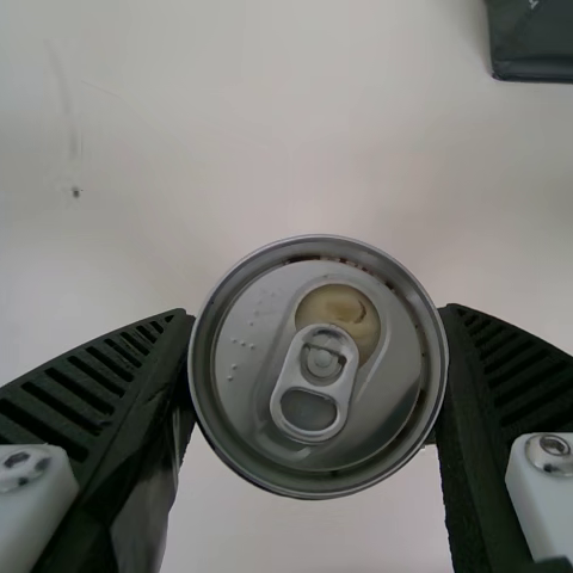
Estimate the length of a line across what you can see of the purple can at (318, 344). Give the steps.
Physical size ≈ 5.8 cm
Endpoints: (318, 235), (318, 498)
Apparent size = 498 − 235 = 263 px
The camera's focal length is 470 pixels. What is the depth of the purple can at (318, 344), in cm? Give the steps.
Distance from the camera = focal length × physical size / apparent size = 470 × 5.8 / 263 = 10.4 cm
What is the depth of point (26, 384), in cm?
8.6
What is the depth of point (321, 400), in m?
0.099
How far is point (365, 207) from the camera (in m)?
0.384
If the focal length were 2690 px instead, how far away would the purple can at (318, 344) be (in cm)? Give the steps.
Distance from the camera = focal length × physical size / apparent size = 2690 × 5.8 / 263 = 59.3 cm
